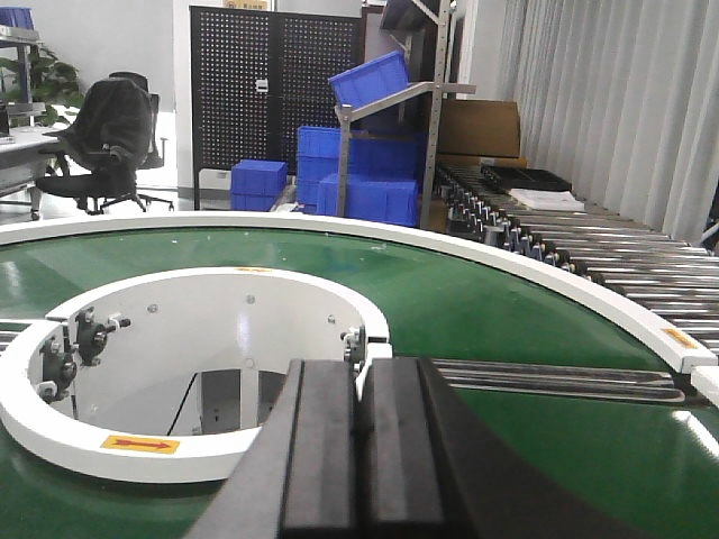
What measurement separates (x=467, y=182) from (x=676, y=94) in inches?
42.94

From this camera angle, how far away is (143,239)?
5.022ft

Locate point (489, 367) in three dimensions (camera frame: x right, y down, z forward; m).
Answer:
(0.221, 0.197, 0.940)

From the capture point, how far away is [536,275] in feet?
4.502

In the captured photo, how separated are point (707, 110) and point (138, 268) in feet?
6.800

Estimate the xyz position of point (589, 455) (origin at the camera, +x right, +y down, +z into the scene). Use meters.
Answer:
(0.300, 0.266, 0.727)

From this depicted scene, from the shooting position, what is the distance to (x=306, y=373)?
11.2 centimetres

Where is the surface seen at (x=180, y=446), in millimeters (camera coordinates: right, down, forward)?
(-199, 219, 626)

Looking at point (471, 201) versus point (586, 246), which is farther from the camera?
point (471, 201)

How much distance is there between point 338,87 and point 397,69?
28.6 centimetres

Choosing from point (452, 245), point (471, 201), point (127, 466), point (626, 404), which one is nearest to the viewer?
point (127, 466)

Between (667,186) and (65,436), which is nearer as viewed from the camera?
(65,436)

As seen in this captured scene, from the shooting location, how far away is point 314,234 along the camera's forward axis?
5.600 feet

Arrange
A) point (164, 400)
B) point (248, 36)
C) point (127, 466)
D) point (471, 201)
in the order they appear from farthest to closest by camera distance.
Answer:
point (248, 36), point (471, 201), point (164, 400), point (127, 466)

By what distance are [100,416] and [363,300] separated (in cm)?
51.3

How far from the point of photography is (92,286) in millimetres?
1184

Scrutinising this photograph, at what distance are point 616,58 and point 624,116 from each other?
0.363 meters

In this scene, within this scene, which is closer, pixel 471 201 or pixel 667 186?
pixel 667 186

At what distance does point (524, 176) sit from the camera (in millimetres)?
3074

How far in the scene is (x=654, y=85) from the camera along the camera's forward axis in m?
2.414

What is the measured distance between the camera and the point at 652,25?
8.126ft

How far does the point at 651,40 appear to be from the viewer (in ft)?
8.159

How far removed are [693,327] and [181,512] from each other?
1.169 m
